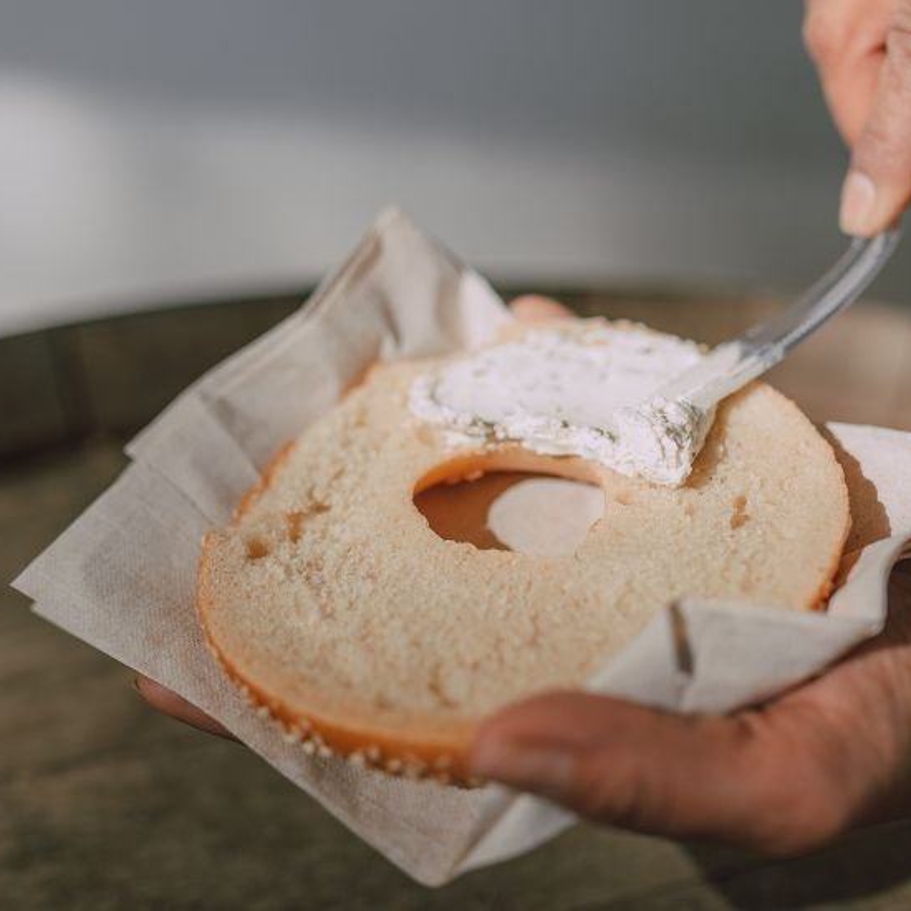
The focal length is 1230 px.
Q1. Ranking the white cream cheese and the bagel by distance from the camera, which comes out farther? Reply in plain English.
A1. From the camera's viewpoint, the farther of the white cream cheese and the bagel is the white cream cheese.

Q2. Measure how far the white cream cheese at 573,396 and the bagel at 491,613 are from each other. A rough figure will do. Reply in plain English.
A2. Taking depth into account, the white cream cheese at 573,396 and the bagel at 491,613 are 2 in apart.

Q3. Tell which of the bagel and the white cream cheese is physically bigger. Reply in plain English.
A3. Going by longest dimension, the larger of the white cream cheese and the bagel is the bagel.

